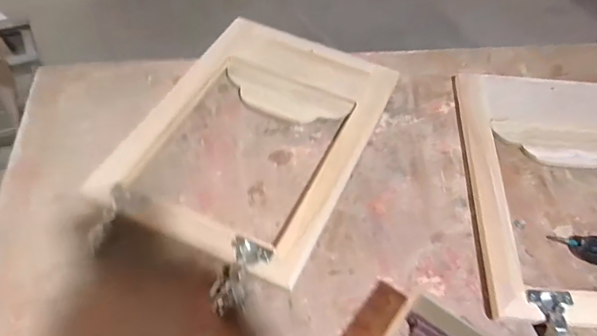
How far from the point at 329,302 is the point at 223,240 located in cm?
17.7

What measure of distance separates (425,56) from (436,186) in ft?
1.054

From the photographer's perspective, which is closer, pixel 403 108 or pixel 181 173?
pixel 181 173

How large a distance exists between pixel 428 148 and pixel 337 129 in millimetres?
164

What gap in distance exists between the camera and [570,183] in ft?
2.377

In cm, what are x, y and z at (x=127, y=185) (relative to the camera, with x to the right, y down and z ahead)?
(-26.0, 2.7, 68.8)

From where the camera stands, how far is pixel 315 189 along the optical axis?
67.3 centimetres

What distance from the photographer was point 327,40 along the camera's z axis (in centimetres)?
250.4

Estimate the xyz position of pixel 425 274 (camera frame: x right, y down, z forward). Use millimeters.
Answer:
(187, 157, 632)

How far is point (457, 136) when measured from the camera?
30.43 inches

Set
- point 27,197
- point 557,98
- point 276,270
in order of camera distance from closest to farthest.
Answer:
point 276,270, point 27,197, point 557,98

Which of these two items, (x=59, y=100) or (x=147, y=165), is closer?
(x=147, y=165)

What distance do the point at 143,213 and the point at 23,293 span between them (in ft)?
0.592

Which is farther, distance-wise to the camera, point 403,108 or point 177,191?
point 403,108

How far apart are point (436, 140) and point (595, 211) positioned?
0.282m

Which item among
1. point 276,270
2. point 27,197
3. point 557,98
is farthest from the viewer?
point 557,98

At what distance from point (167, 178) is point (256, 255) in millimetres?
209

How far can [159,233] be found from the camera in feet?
2.105

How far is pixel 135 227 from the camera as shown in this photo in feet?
2.106

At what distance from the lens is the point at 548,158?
747mm

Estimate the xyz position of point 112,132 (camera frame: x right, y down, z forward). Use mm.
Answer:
(-312, -59, 763)

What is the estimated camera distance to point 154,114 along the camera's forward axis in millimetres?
785

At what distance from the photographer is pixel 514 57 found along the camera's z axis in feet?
2.861
